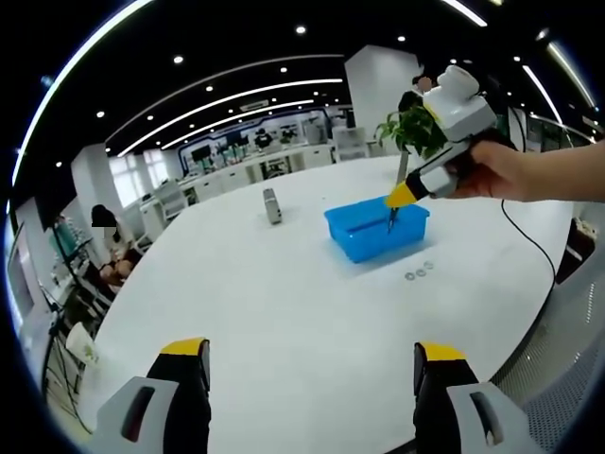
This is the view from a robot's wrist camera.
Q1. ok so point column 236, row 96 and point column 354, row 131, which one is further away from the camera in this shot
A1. point column 236, row 96

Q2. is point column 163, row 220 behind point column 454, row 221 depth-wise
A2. yes

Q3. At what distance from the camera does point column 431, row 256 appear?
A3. 0.29 meters

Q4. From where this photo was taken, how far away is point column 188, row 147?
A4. 4.51 meters

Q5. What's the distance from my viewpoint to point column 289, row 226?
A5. 0.47 meters

